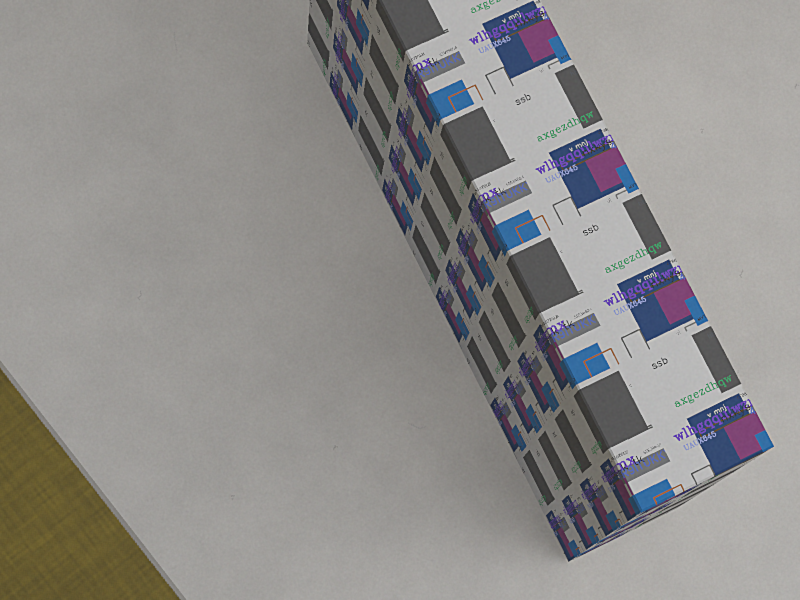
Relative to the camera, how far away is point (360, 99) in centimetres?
102.4

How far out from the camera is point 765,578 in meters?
1.055

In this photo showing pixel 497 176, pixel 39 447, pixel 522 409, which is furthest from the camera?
pixel 39 447

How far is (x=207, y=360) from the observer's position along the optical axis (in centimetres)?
106.1

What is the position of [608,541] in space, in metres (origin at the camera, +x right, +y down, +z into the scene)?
(0.097, 0.113, 1.039)

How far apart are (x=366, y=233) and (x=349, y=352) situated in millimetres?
59

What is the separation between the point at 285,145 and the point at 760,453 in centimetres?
32.9

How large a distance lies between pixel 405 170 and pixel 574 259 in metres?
0.152

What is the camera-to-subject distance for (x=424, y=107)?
89.2cm

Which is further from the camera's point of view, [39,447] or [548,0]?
[39,447]

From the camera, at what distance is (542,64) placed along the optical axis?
2.887 feet

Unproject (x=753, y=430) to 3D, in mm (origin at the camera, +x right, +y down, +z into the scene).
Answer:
(136, 50, 854)

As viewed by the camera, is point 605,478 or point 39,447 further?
point 39,447

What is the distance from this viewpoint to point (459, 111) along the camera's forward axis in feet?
2.867

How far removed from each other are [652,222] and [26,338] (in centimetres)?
33.8

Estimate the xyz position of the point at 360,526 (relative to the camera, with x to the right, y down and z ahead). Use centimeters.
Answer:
(-1.9, 10.7, 104.9)

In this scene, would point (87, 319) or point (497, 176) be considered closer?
point (497, 176)

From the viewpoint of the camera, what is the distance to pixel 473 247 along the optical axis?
0.926m

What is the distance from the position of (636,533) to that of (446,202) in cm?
21.3

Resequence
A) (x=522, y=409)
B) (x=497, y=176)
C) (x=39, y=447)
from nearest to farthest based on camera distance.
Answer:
1. (x=497, y=176)
2. (x=522, y=409)
3. (x=39, y=447)

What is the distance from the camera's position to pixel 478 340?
1.013m

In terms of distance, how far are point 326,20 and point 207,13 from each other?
0.336ft

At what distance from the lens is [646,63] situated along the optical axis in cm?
110.4
